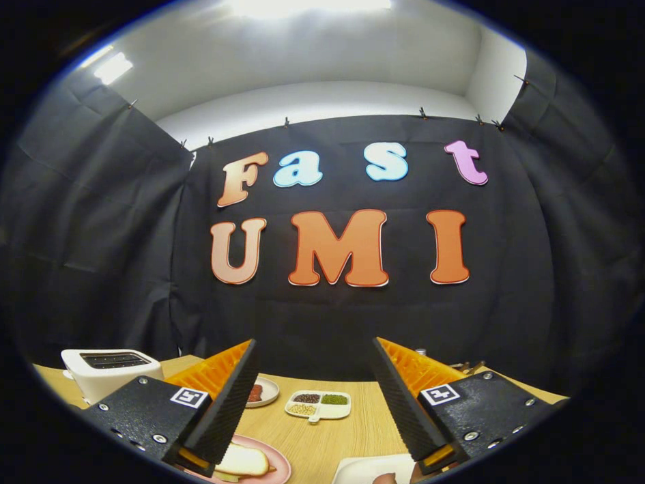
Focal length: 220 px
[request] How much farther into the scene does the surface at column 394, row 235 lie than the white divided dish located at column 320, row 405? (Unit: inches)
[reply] about 16.9 in
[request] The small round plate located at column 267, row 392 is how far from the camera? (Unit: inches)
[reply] about 18.8 in
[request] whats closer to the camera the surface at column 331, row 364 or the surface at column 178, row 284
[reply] the surface at column 331, row 364
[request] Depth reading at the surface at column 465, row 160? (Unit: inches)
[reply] about 34.0 in
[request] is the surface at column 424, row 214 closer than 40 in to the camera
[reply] yep
